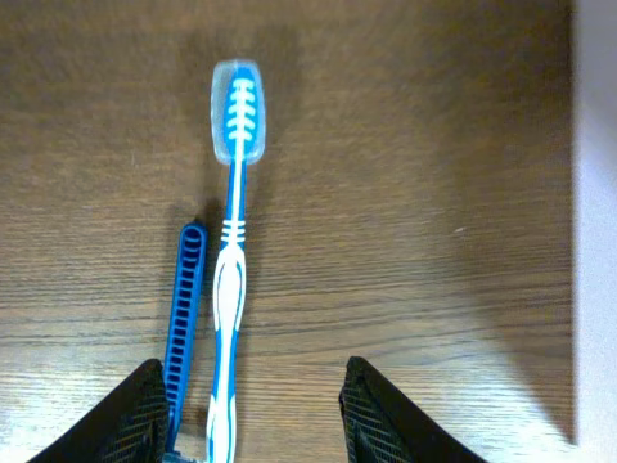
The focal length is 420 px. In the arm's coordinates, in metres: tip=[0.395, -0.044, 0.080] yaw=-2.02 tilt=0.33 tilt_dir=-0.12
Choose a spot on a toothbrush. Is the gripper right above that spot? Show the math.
Toothbrush: pixel (238, 104)
Spot straight below the gripper: (278, 281)
Error right in the picture ≈ -0.016 m
Error up in the picture ≈ 0.071 m
Picture right, in the arm's axes = (cos(yaw), sin(yaw)) = (cos(-2.02), sin(-2.02)) = (-0.434, -0.901)
Picture up, in the arm's axes = (-sin(yaw), cos(yaw)) = (0.901, -0.434)
Move = error right * picture right + error up * picture up = -0.016 * (-0.434, -0.901) + 0.071 * (0.901, -0.434) = (0.071, -0.016) m
Goal = tip + move = (0.395, -0.044) + (0.071, -0.016) = (0.466, -0.060) m
Distance to move = sqrt(0.071^2 + (-0.016)^2) = 0.073 m
Lined up (within 0.02 m)? 0.073 >= 0.02, so no
